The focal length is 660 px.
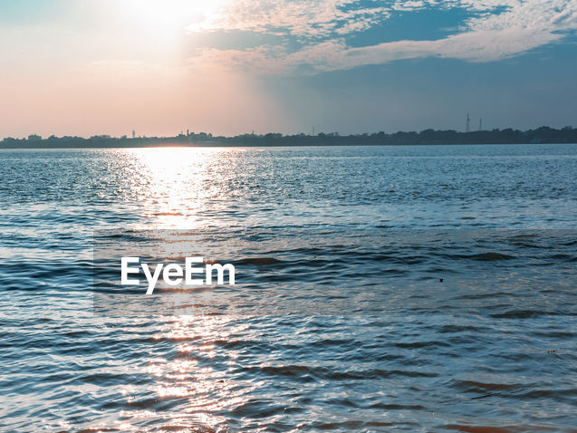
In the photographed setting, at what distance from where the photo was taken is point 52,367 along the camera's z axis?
9011 mm

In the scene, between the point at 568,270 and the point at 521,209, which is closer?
the point at 568,270

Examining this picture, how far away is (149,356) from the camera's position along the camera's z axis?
9735mm

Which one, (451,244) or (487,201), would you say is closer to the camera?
(451,244)

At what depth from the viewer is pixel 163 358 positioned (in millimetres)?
9640

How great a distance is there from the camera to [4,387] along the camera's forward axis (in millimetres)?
8134

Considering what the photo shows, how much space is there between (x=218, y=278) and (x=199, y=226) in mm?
13447

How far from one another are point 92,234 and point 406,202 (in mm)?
20674

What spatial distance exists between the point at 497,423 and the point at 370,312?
590 cm

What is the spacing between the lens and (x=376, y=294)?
14506 millimetres

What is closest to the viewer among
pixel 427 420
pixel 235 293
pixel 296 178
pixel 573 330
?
pixel 427 420

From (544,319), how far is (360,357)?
431 centimetres

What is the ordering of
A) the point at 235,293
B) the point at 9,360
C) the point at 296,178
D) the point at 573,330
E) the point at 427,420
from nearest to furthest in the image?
the point at 427,420 → the point at 9,360 → the point at 573,330 → the point at 235,293 → the point at 296,178

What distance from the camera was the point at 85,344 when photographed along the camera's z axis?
10337mm

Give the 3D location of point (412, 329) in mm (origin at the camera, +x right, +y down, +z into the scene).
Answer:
(2133, 1957, 11255)

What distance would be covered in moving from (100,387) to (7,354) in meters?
2.34

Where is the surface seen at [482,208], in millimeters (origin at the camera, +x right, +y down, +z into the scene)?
(10450, -341, 35993)

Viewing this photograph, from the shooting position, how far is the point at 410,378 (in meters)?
8.56

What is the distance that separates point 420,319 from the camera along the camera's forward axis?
12014 mm

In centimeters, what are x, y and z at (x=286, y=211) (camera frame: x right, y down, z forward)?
(-12, -21, 3639)

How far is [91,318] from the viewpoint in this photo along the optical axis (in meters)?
12.3

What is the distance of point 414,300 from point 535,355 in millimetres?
4329

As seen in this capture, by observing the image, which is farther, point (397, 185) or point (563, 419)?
point (397, 185)
